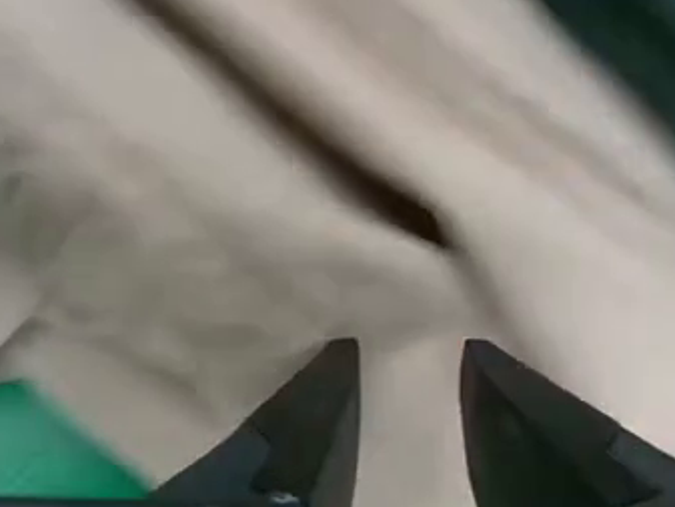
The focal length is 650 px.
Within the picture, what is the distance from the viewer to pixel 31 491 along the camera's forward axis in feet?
0.582

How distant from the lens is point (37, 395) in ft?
0.605

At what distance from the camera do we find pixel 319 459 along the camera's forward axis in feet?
0.211

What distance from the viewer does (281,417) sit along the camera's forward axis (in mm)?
74

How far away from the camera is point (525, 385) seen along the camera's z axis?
84 mm

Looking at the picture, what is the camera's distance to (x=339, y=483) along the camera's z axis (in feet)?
0.243

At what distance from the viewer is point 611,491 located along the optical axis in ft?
0.192

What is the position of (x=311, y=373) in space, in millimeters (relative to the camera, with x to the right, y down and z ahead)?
(-4, 16, 88)

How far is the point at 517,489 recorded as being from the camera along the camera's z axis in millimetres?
76

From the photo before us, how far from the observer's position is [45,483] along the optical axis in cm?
17.9
